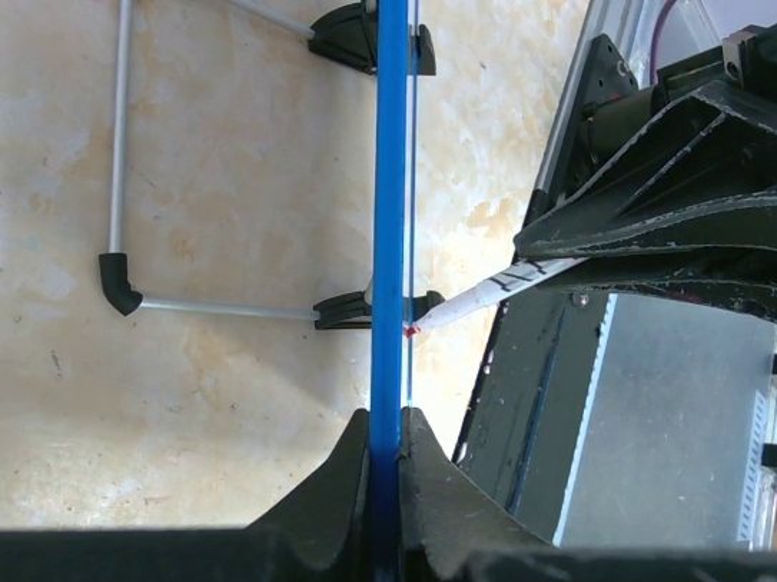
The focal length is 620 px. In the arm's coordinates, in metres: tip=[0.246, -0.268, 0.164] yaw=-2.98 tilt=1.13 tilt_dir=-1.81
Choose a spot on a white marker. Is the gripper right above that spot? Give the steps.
White marker: at (527, 272)
Spot straight below the gripper: (162, 418)
Error right in the image ≈ 0.091 m
Error up in the image ≈ 0.055 m
Image right, in the arm's axes = (cos(yaw), sin(yaw)) = (cos(-2.98), sin(-2.98)) = (-0.987, -0.161)
Image up, in the arm's axes = (-sin(yaw), cos(yaw)) = (0.161, -0.987)
Move = error right × image right + error up × image up = 0.091 × (-0.987, -0.161) + 0.055 × (0.161, -0.987) = (-0.081, -0.069) m
New position = tip + move = (0.246, -0.268) + (-0.081, -0.069) = (0.165, -0.337) m
Distance to move = √((-0.081)² + (-0.069)²) = 0.106 m
Lined up (within 0.02 m)? 0.106 ≥ 0.02, so no
